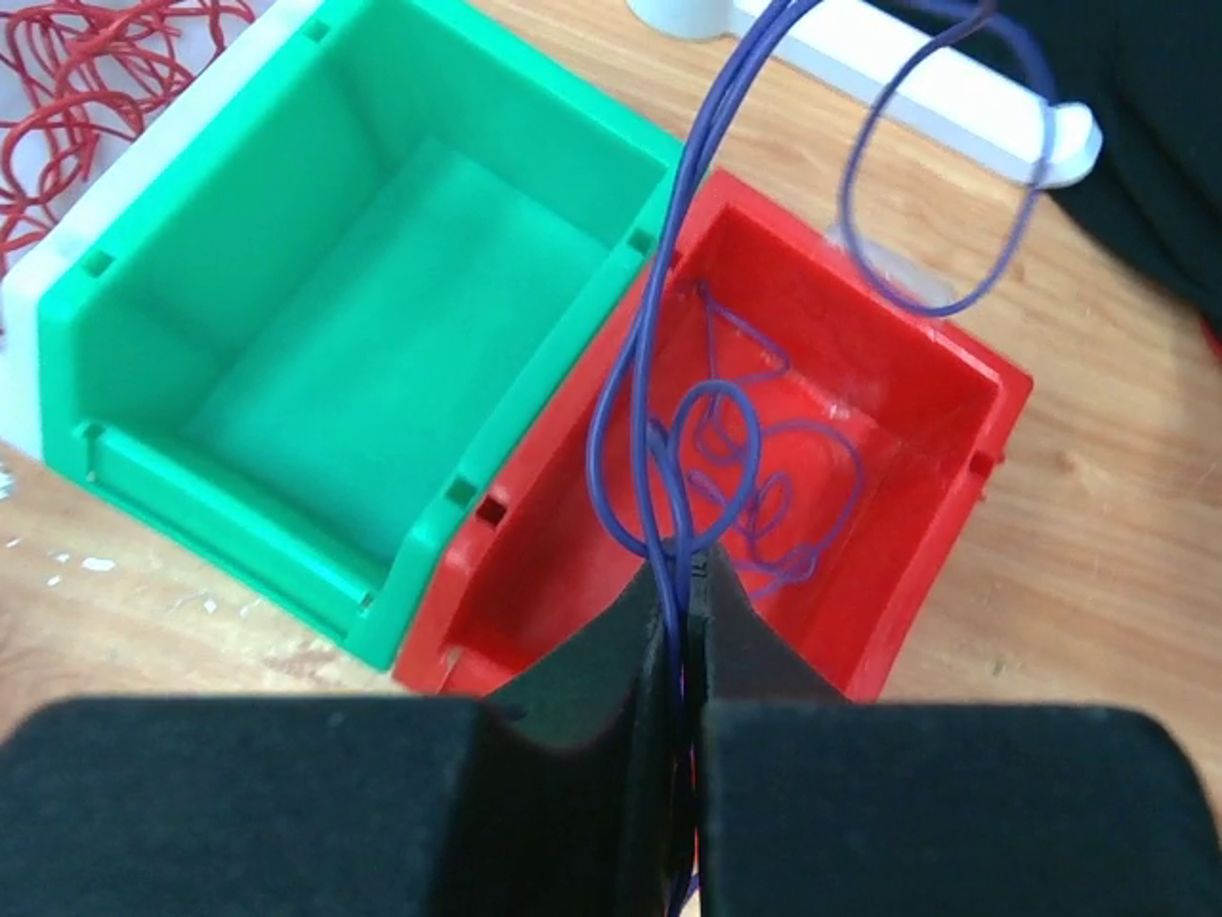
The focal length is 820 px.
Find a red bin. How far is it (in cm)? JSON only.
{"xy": [986, 425], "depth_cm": 24.7}
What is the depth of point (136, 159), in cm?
21.9
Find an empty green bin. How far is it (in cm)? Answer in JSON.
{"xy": [363, 287], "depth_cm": 29.9}
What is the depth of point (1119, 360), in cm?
35.0
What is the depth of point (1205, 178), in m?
0.318
